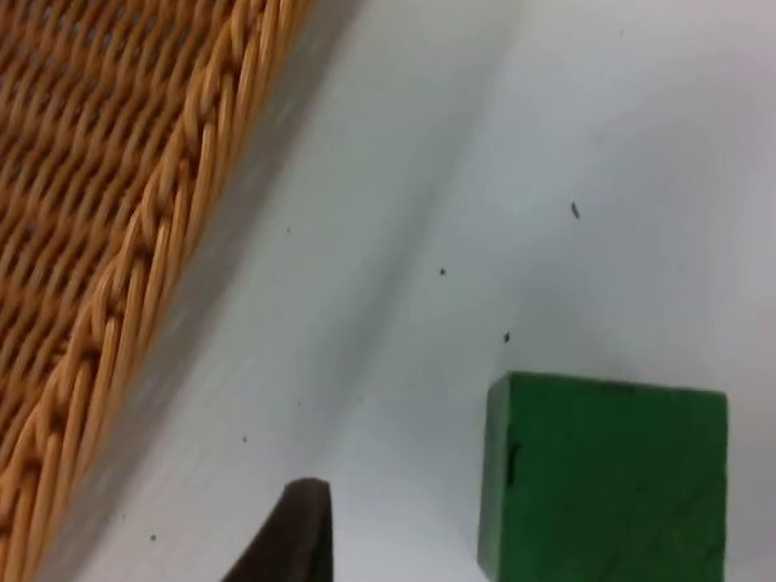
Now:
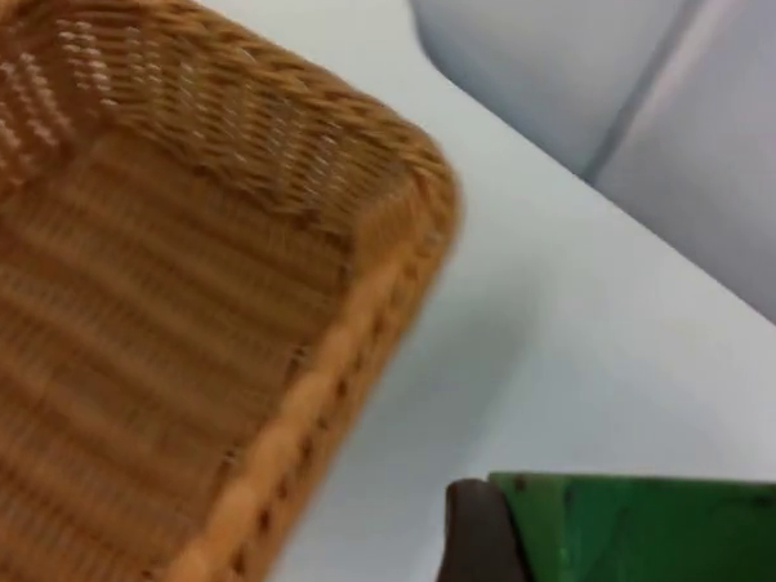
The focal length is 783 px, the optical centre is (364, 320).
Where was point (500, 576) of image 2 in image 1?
on the gripper
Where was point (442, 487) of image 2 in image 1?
[423, 216]
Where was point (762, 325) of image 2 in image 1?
out of view
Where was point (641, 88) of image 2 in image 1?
out of view
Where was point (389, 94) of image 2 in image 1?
out of view
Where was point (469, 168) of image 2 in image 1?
out of view
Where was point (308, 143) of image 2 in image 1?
out of view
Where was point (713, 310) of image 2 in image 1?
out of view
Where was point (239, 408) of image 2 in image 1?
[147, 151]
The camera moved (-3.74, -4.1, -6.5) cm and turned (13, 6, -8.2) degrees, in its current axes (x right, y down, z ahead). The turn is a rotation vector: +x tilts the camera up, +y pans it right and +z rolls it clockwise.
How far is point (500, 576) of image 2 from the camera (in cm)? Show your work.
In image 1: it moves with the camera, so can't triangulate
Depth by eye ≈ 8.6 cm
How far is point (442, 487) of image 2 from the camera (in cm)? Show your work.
In image 1: (423, 216)
Lens distortion: small
Without the rotation = (423, 216) rotated by (-13, -6, 8.2) degrees = (342, 398)
Parallax in x = 342 - 442 = -100 px
Pixels from centre = 342 - 364 = -22 px
Depth = (focal length * move right - pixels from centre * move ahead) / parallax = (783 * (-3.74) - (-22) * (-6.5)) / (-100) = (-2928.42 - 143) / (-100) = -3071.42 / (-100) = 30.7 cm
